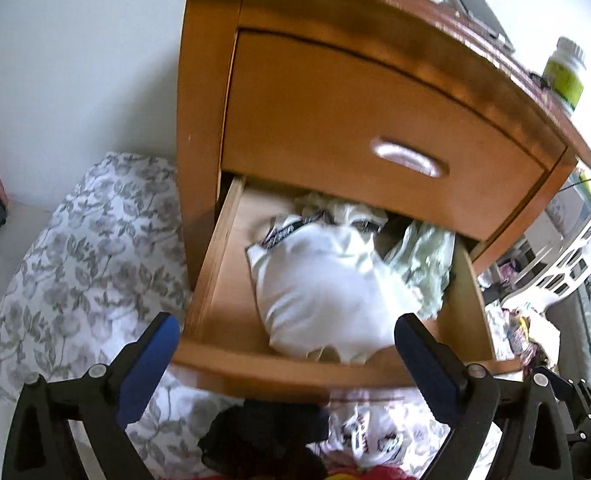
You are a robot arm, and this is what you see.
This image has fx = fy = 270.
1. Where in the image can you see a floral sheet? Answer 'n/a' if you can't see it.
(83, 246)
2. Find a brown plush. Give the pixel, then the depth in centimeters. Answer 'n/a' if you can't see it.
n/a
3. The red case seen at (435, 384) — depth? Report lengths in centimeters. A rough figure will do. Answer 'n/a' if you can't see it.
n/a
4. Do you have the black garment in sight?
Yep.
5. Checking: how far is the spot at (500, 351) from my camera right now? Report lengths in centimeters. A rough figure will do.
53
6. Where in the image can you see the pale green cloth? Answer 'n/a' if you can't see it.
(424, 263)
